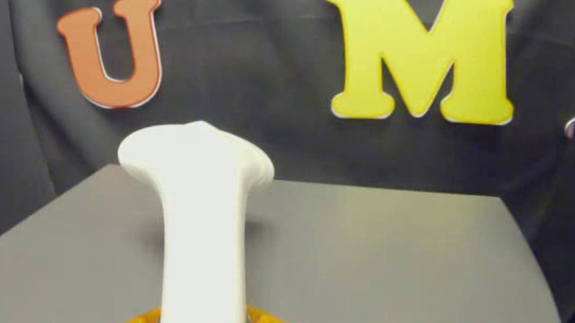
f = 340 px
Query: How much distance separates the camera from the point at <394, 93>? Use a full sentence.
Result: Along the camera's viewing axis, the point at <394, 93> is 622 millimetres out.
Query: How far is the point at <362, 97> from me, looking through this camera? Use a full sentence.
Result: The camera's distance to the point at <362, 97> comes out to 634 millimetres.
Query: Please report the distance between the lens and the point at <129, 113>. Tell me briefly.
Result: The camera depth at the point at <129, 113> is 726 millimetres.
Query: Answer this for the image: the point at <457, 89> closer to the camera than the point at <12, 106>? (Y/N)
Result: Y
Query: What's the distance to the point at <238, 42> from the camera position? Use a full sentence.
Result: In this image, the depth of the point at <238, 42> is roughly 624 millimetres.
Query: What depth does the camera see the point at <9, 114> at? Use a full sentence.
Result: The camera's distance to the point at <9, 114> comes out to 673 millimetres.
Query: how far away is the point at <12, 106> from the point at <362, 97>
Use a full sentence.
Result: The point at <12, 106> lies at a distance from the point at <362, 97> of about 866 millimetres.
